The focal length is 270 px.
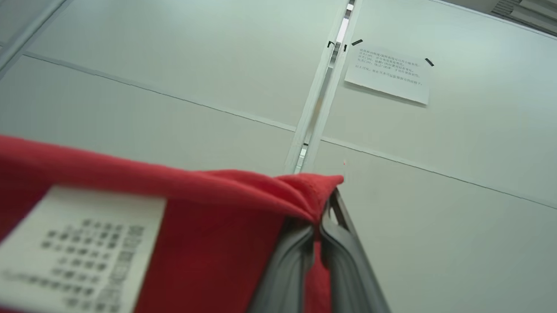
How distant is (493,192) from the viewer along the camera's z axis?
0.654m

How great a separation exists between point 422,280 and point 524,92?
0.654 metres

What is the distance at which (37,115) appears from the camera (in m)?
0.681

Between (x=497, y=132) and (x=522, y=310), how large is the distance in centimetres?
46.4

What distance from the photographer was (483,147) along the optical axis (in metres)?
0.698

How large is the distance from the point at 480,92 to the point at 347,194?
521 mm

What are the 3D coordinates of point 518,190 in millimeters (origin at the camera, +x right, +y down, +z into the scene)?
(638, 88, 647)

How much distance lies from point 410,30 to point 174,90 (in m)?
0.739

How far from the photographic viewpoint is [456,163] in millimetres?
689

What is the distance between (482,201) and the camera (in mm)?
650

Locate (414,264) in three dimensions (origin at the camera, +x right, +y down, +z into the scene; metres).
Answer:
(0.328, 0.262, 0.618)

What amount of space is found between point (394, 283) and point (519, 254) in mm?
332

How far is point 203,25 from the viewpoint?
0.828 metres

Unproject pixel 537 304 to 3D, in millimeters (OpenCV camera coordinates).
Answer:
(618, 355, 556)

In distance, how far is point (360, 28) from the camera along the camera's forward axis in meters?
0.858

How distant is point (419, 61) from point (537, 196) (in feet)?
1.641

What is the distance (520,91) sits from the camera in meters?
0.749

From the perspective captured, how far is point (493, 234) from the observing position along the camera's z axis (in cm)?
62.0
